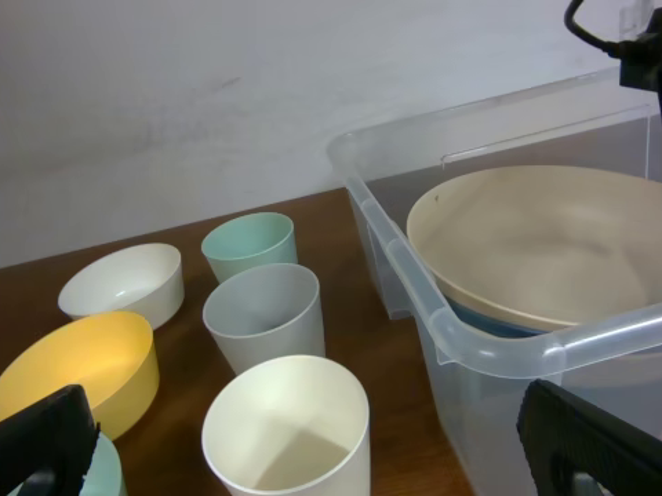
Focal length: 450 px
Prompt: Say the depth of the spot at pixel (x=115, y=40). I need it in inches.
Response: 20.0 inches.

Prompt: Does the spot at pixel (x=311, y=465) or the spot at pixel (x=40, y=185) sit farther from the camera?
Response: The spot at pixel (x=40, y=185).

Prompt: The spot at pixel (x=57, y=263) and the spot at pixel (x=647, y=234): which one is nearer to the camera?
Response: The spot at pixel (x=647, y=234).

Prompt: What's the depth to the spot at pixel (x=367, y=86), in inches?
Response: 22.5 inches.

Prompt: need distance the spot at pixel (x=647, y=234) to the spot at pixel (x=57, y=263)
I need it in inches.
Response: 25.9 inches.

